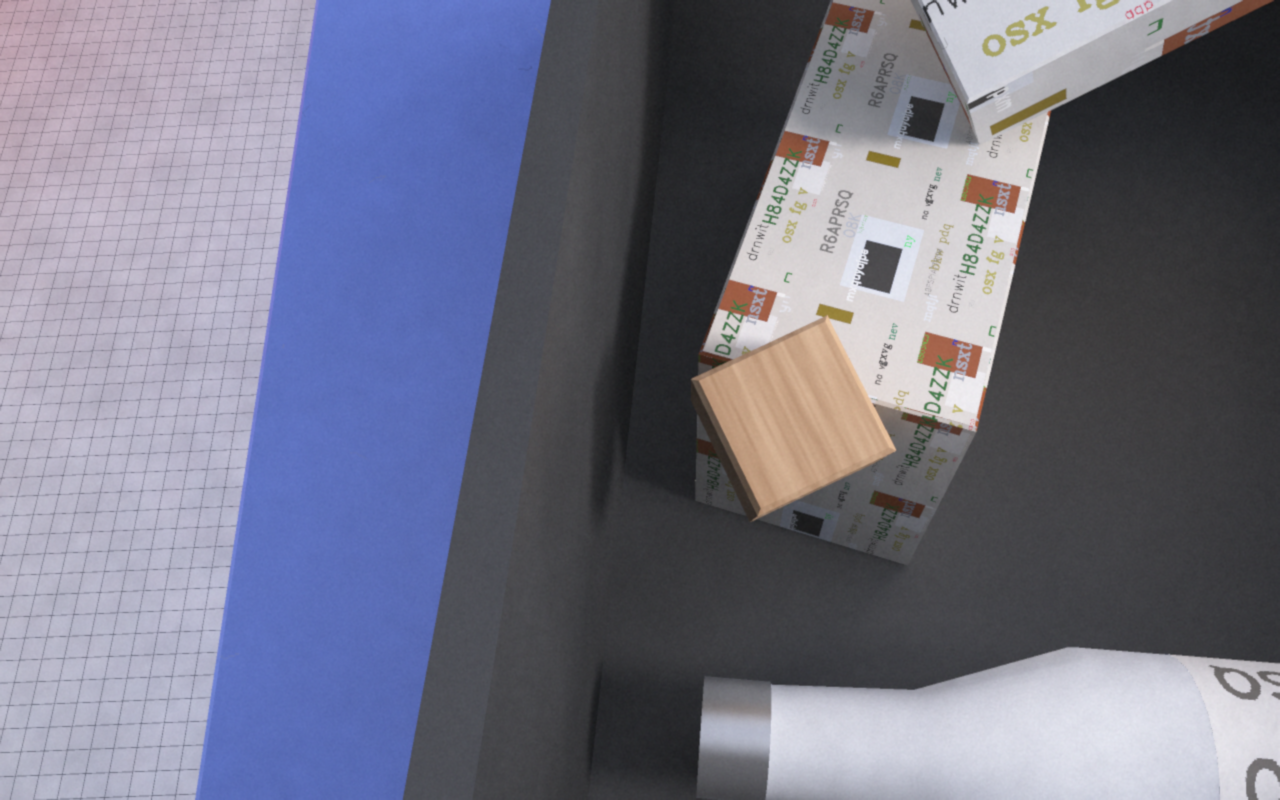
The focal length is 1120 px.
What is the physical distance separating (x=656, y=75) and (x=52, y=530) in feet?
2.872

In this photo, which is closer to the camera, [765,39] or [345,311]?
[345,311]

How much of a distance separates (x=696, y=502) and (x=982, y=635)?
93mm

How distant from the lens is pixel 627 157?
299 millimetres

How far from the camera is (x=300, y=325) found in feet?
1.279

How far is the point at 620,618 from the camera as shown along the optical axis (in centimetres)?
33.3

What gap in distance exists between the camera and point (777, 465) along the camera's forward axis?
0.233m

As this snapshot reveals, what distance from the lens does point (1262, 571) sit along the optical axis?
1.092 feet

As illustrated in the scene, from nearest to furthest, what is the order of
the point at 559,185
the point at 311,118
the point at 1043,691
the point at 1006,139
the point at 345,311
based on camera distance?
1. the point at 559,185
2. the point at 1043,691
3. the point at 1006,139
4. the point at 345,311
5. the point at 311,118

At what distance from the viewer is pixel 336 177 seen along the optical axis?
42.1cm

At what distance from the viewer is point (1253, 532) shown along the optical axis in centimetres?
33.9

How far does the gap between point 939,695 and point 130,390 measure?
999 millimetres

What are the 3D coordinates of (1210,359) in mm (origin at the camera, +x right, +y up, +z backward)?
(188, 13, -368)

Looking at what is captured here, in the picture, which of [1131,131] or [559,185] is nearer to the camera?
[559,185]

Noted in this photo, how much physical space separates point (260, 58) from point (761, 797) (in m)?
1.231

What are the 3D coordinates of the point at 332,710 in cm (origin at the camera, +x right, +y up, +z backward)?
(-9.0, -9.1, -32.6)

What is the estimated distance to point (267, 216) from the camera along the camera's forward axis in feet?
3.898

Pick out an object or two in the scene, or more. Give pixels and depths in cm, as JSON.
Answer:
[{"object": "box", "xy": [883, 265], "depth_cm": 28.0}]
